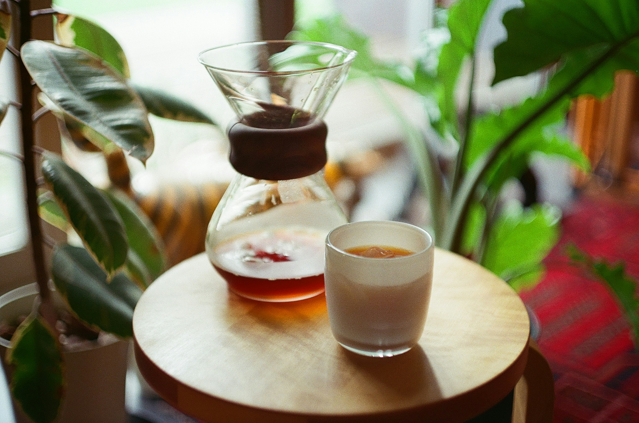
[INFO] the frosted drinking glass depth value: 668 millimetres.
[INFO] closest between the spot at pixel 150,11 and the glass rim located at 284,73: The glass rim located at 284,73.
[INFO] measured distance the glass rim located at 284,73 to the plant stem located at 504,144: 374 millimetres.
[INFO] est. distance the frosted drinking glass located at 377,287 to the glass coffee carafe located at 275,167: 136 millimetres.
